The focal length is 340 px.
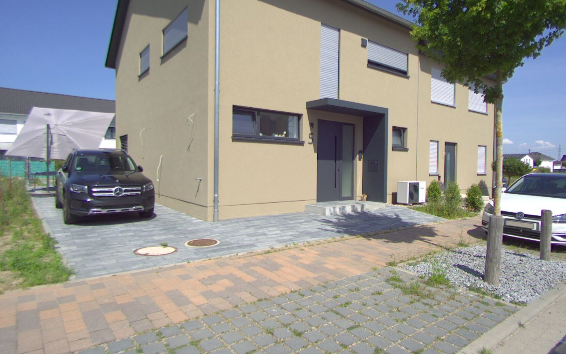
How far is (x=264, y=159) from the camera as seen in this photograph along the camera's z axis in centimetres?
899

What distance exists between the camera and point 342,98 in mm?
10546

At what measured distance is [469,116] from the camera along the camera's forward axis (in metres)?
15.3

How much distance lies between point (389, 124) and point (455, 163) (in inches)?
190

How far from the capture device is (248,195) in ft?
28.7

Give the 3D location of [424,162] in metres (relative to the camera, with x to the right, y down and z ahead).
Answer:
(5.58, -0.55, 13.27)

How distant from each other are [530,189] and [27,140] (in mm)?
16542

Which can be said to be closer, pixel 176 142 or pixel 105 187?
pixel 105 187

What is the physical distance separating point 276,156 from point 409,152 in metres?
6.09

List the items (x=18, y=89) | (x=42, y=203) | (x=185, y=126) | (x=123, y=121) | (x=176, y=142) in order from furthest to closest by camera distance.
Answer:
(x=18, y=89)
(x=123, y=121)
(x=42, y=203)
(x=176, y=142)
(x=185, y=126)

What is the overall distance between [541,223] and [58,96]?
4773 cm

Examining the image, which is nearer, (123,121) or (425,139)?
(425,139)

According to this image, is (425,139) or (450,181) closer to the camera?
(450,181)

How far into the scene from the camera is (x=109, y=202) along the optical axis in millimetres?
7577

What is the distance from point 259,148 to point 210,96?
175cm

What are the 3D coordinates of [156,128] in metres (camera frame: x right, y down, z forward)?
(-4.20, -1.56, 11.55)

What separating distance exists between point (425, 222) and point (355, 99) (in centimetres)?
432

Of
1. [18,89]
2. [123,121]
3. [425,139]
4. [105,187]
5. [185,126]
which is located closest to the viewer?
[105,187]

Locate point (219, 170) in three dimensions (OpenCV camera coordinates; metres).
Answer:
(-1.51, -0.16, 8.29)

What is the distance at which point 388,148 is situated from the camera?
413 inches

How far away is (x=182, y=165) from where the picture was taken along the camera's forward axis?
9571mm

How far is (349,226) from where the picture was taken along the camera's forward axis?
7936mm

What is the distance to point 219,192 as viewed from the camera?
8284mm
